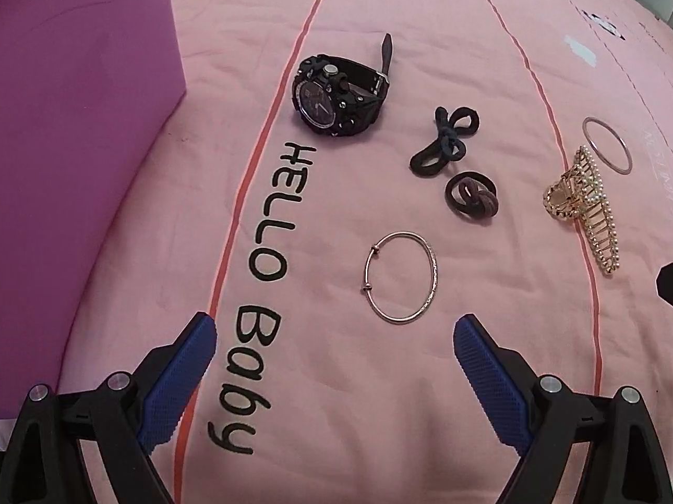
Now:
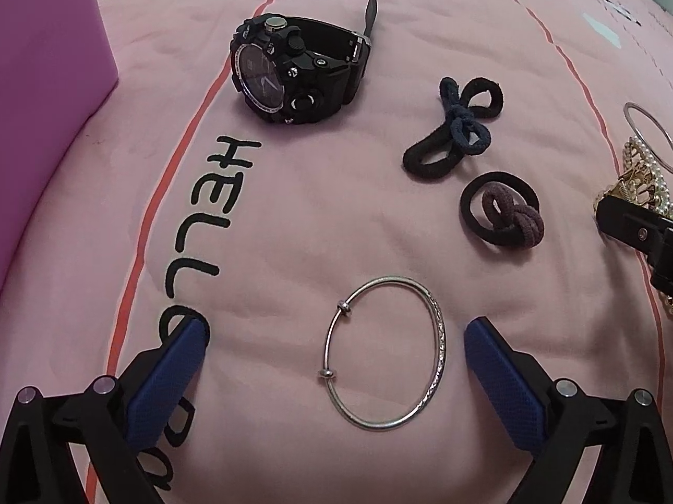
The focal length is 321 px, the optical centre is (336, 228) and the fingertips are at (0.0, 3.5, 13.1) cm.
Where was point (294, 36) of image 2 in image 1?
[343, 81]
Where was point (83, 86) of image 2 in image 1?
[158, 94]
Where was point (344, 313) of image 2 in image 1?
[375, 252]
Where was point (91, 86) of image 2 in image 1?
[165, 94]
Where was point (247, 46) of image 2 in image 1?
[308, 82]
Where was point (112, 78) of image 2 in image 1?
[182, 89]
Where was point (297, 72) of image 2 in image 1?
[345, 105]
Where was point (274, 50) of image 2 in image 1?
[331, 90]
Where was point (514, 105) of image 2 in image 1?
[489, 125]
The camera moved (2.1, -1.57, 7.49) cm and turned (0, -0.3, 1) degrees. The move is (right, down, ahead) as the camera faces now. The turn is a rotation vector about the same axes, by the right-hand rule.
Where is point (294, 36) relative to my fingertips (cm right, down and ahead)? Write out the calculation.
Same point in image 1: (343, 81)
Lens distortion: too large to triangulate
Depth by eye ≈ 11.8 cm
Right of the camera ≈ -1.8 cm
Down from the camera ≈ -8.2 cm
From the fingertips = (right, down, depth) − fingertips = (-1.8, -8.2, 11.8) − (0.0, 3.5, 13.1) = (-1.8, -11.7, -1.3) cm
Between the fingers? no
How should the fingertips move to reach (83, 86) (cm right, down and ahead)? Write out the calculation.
Same point in image 1: (158, 94)
Lens distortion: too large to triangulate
Depth by eye ≈ 13.8 cm
Right of the camera ≈ -15.8 cm
Down from the camera ≈ -8.9 cm
From the fingertips = (right, down, depth) − fingertips = (-15.8, -8.9, 13.8) − (0.0, 3.5, 13.1) = (-15.8, -12.4, 0.7) cm
Between the fingers? no
